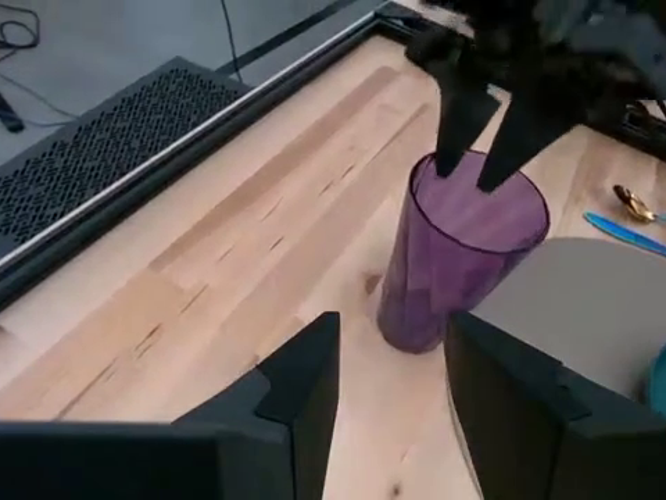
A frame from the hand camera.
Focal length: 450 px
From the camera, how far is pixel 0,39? Around 194.4 cm
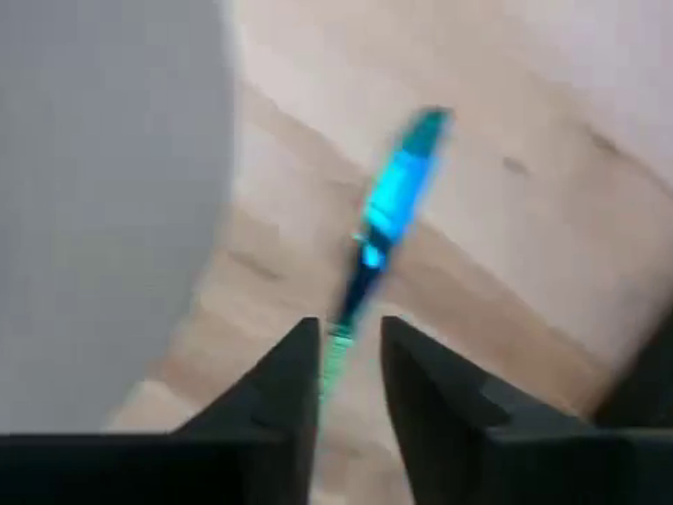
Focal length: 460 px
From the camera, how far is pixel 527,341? Around 23.9 cm
